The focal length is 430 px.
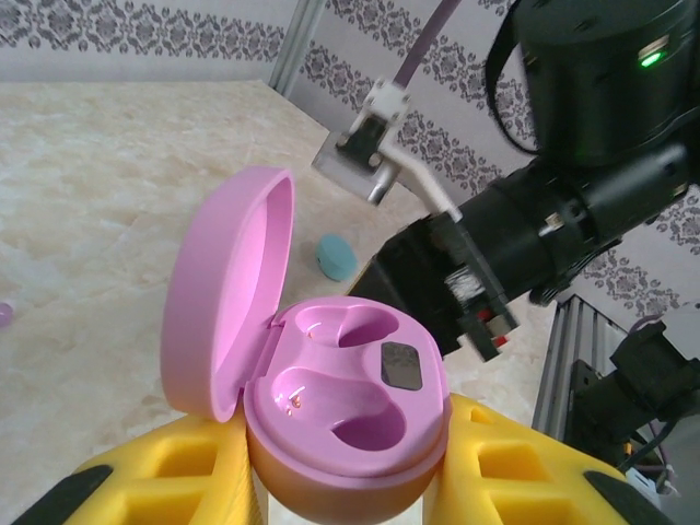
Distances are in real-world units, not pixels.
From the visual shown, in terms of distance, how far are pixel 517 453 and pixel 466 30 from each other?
808mm

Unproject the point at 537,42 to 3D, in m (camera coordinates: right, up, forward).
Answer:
(0.070, 0.080, 0.152)

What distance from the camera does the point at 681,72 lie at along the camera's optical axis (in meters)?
0.154

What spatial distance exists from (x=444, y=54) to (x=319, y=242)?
0.477m

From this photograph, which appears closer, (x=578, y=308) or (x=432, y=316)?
(x=432, y=316)

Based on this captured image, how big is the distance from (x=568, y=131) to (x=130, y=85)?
63.6 centimetres

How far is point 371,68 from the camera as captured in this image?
0.830 metres

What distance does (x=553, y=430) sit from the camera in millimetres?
481

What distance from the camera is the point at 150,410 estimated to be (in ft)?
0.986

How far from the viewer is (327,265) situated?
49.2cm

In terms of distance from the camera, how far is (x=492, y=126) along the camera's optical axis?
29.98 inches

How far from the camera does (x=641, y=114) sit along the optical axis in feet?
0.518

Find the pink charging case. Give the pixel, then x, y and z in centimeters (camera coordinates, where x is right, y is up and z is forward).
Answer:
(345, 400), at (0.0, -2.6, 8.2)

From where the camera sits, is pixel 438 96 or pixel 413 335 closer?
pixel 413 335

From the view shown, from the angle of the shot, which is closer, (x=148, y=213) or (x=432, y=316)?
(x=432, y=316)

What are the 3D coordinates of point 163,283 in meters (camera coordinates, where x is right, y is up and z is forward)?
(-0.162, -0.016, 0.387)

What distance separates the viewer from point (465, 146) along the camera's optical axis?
2.602ft

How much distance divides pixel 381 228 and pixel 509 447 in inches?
22.86
